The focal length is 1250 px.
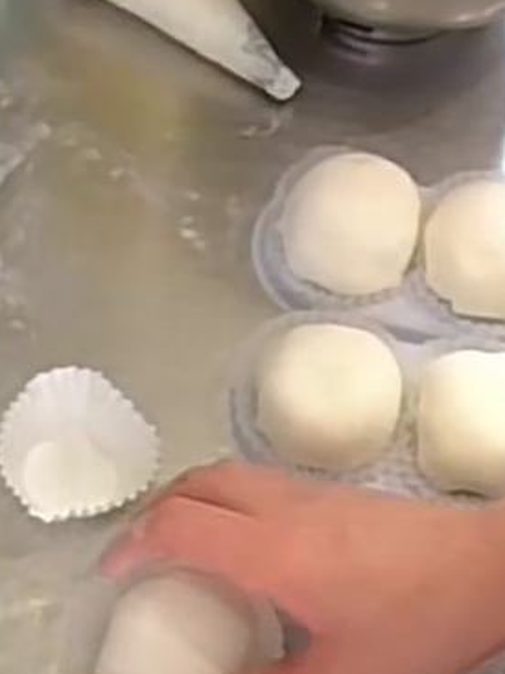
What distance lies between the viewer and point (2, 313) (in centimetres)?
58.2

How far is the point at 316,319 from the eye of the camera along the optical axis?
0.553m

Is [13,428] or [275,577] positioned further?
[13,428]

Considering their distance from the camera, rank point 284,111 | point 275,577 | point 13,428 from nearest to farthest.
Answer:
point 275,577, point 13,428, point 284,111

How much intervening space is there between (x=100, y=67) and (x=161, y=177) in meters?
0.077

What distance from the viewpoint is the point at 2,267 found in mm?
593

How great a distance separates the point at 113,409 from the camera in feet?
1.758

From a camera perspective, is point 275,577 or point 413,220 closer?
point 275,577

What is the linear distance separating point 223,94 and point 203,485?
26.6 centimetres

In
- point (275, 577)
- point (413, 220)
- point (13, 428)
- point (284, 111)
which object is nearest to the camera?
point (275, 577)

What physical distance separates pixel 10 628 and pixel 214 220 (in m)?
0.224

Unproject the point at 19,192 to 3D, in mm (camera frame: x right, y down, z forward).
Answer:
(-115, -71, 614)

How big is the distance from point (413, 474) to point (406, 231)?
11.7cm

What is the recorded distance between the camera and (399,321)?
0.583m

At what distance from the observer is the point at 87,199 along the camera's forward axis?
0.617 meters

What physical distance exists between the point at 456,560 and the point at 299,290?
19.5 cm

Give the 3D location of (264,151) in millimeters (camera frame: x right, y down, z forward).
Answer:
(6, -94, 641)

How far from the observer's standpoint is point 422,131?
2.113 ft

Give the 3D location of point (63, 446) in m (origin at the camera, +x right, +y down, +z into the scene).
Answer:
(-0.081, 0.047, 0.529)

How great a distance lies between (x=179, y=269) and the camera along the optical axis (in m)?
0.604

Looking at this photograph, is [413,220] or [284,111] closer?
[413,220]

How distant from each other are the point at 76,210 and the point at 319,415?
18.0 centimetres

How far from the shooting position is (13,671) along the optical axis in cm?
50.2
